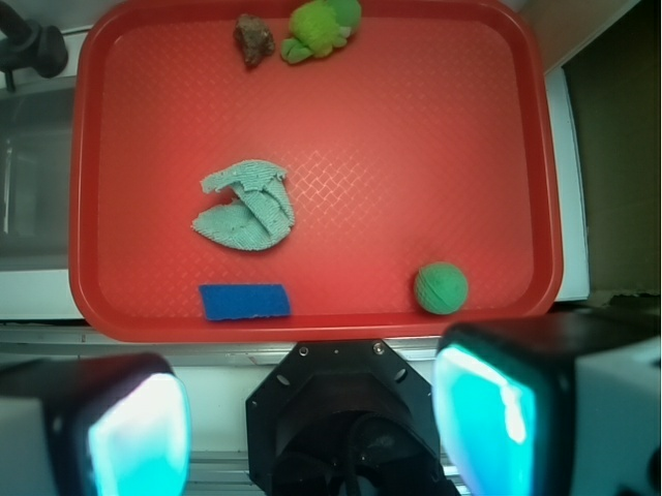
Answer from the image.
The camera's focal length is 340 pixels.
Between the surface at (x=535, y=142) and the surface at (x=596, y=25), the one that lies farther from the camera is the surface at (x=535, y=142).
The depth at the surface at (x=55, y=228) is 32.4 cm.
The distance from the camera to the ball @ (x=442, y=288) is 29.1 cm.
From the viewpoint of this photo, the surface at (x=258, y=39) is 30.8 cm away.
The estimated depth of the surface at (x=13, y=136) from the camera is 32.8 cm.
